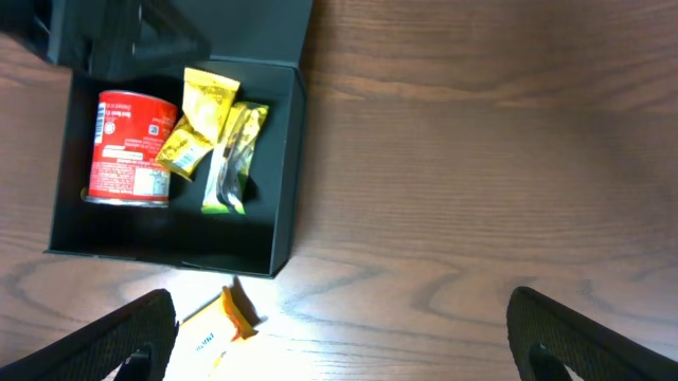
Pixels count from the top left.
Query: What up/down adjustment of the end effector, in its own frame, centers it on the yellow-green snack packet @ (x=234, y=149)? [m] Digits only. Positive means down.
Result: 0.032
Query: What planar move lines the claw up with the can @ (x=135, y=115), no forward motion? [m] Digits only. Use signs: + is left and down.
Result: [0.180, -0.004]
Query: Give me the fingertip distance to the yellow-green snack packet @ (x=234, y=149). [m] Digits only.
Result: 0.265
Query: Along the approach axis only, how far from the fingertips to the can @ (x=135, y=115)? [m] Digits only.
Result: 0.229
